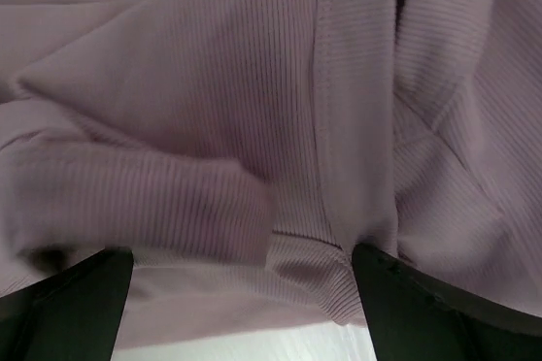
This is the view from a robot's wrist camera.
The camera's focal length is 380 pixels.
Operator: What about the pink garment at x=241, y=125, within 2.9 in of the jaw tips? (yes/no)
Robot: yes
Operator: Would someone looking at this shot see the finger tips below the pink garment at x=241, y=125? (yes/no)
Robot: yes
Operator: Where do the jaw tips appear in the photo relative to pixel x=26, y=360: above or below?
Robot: above
